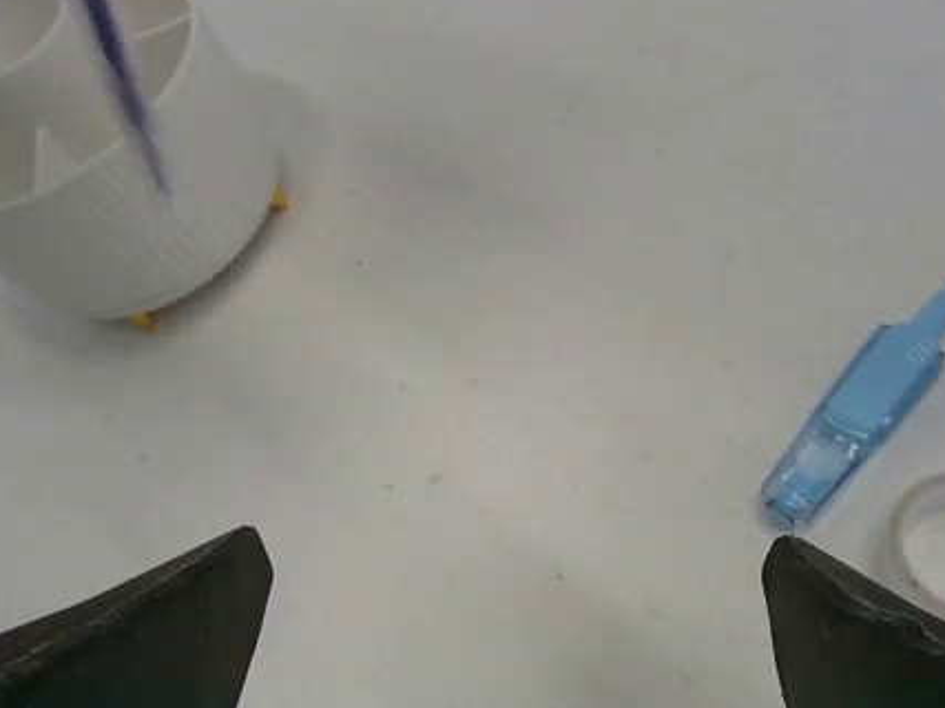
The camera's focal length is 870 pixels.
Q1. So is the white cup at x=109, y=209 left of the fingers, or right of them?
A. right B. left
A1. B.

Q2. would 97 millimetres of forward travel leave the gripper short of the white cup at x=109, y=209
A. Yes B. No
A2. A.

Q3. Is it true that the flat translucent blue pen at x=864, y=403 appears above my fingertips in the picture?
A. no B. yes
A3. B.

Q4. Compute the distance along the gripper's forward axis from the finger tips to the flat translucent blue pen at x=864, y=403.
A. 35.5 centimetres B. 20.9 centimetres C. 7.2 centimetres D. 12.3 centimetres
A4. D.

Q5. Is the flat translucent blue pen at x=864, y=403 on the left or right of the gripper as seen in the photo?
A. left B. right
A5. B.

